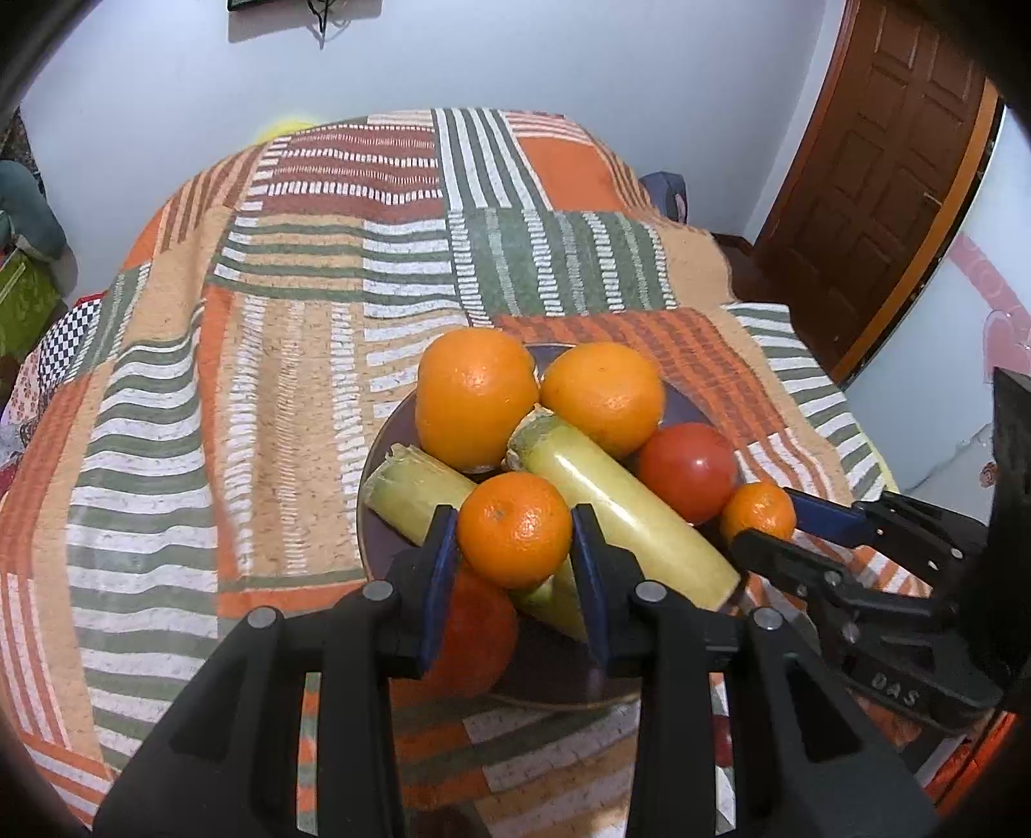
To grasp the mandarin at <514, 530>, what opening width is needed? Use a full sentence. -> The span of the mandarin at <514, 530> from edge to edge is 33 millimetres.
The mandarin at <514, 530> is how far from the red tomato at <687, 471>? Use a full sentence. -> The mandarin at <514, 530> lies at a distance from the red tomato at <687, 471> of about 91 millimetres.
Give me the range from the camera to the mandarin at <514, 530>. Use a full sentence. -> Seen from the camera, the mandarin at <514, 530> lies at a depth of 102 millimetres.
